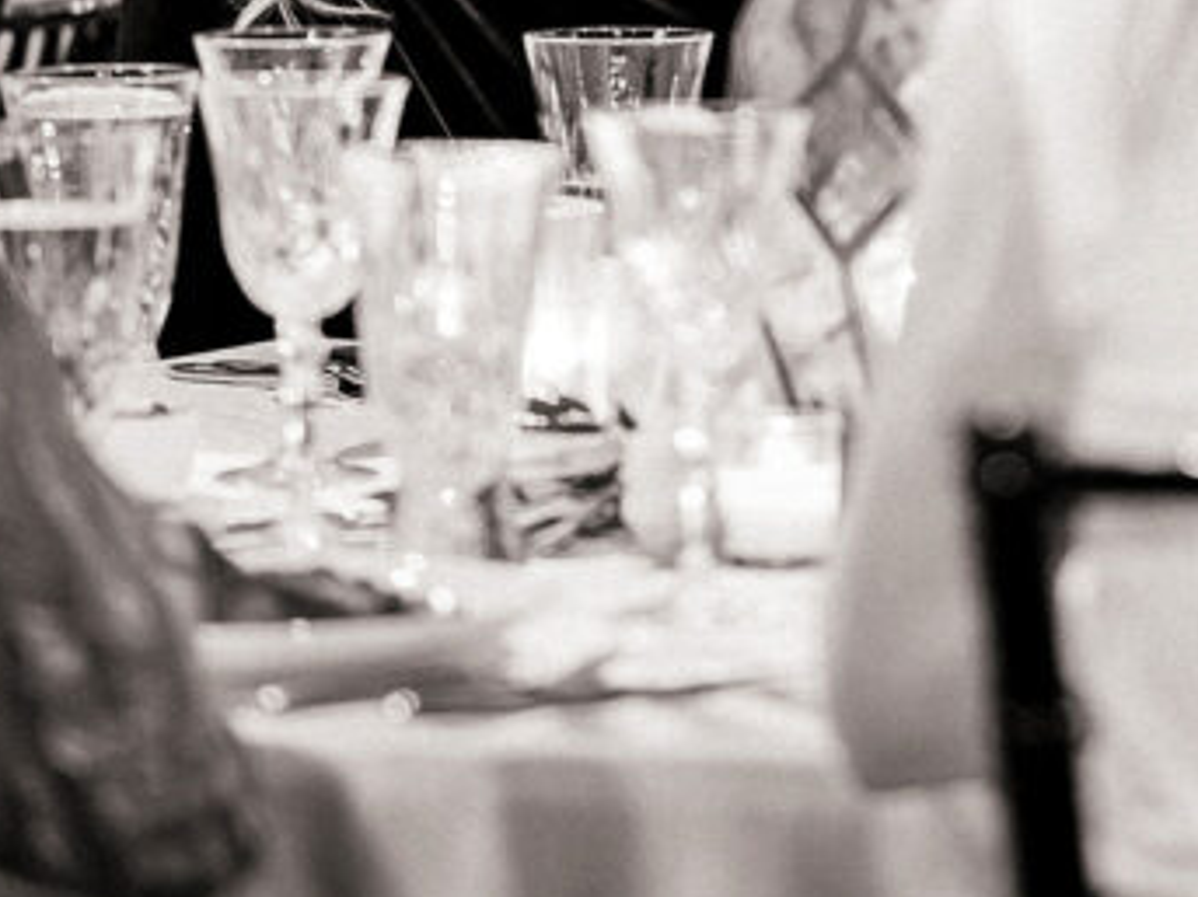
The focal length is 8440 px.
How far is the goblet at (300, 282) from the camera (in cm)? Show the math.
Endpoints: (373, 68), (285, 547)
Real span ~ 20.2 cm
Span in the image = sqrt((373 - 285)**2 + (547 - 68)**2) = 487 px
Distance from the camera = focal length * real span / span in the image = 8440 * 20.2 / 487 = 350.1 cm
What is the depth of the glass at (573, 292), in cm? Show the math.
Endpoints: (575, 188), (565, 407)
Real span ~ 10.2 cm
Span in the image = sqrt((575 - 565)**2 + (407 - 188)**2) = 219 px
Distance from the camera = focal length * real span / span in the image = 8440 * 10.2 / 219 = 393.1 cm
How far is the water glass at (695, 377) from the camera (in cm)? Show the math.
Endpoints: (644, 106), (695, 590)
Real span ~ 19.0 cm
Span in the image = sqrt((695 - 644)**2 + (590 - 106)**2) = 487 px
Distance from the camera = focal length * real span / span in the image = 8440 * 19.0 / 487 = 329.3 cm
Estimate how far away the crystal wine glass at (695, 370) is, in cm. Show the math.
Endpoints: (667, 104), (713, 568)
Real span ~ 18.3 cm
Span in the image = sqrt((713 - 667)**2 + (568 - 104)**2) = 466 px
Distance from the camera = focal length * real span / span in the image = 8440 * 18.3 / 466 = 331.4 cm
